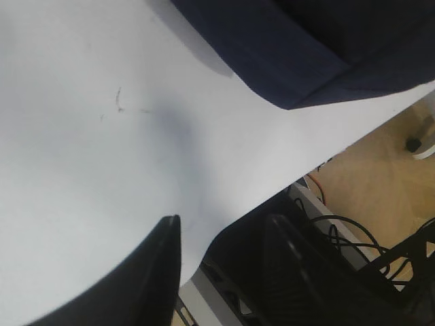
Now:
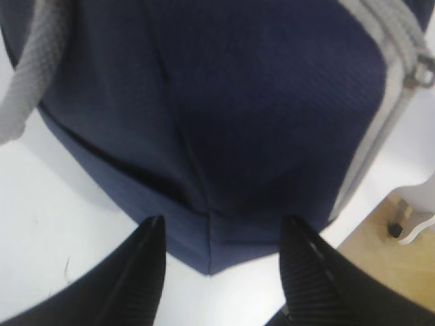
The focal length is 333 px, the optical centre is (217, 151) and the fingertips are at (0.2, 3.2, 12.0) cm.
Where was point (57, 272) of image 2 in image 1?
[109, 96]
